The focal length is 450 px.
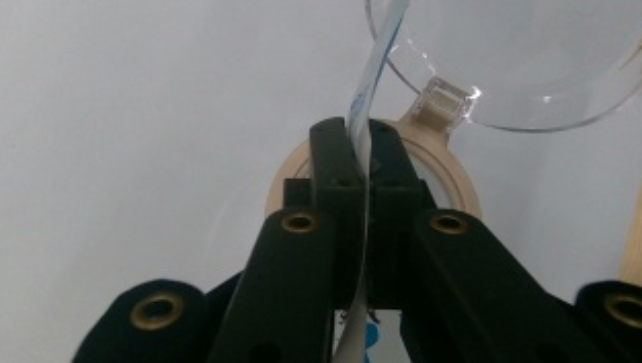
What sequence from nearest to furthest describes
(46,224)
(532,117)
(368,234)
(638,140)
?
(368,234) → (532,117) → (46,224) → (638,140)

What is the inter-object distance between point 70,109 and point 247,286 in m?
0.25

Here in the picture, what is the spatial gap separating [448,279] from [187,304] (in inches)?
1.49

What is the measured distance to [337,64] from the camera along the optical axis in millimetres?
277

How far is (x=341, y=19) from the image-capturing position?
0.28m

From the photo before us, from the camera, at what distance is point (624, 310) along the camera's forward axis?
65mm

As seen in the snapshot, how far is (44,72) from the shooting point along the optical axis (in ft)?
0.88

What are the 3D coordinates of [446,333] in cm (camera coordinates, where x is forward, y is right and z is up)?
(6.7, 1.9, -2.3)

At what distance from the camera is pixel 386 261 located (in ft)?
0.30

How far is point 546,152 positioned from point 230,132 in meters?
0.19

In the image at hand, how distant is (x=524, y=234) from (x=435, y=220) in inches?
8.00

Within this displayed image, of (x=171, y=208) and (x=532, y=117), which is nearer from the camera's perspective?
(x=532, y=117)

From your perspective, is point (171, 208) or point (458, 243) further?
point (171, 208)

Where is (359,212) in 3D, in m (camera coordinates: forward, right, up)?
(0.089, 0.008, -0.006)

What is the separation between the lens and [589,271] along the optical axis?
256 mm

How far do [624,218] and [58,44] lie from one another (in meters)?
0.36

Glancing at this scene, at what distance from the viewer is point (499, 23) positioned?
286mm

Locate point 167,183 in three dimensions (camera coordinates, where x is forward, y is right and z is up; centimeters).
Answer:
(25.7, -8.9, -0.1)

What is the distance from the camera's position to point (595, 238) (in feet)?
0.85

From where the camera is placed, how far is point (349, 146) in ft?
0.36

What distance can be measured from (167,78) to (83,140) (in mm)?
61

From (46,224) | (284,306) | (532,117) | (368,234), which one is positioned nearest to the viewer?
(284,306)
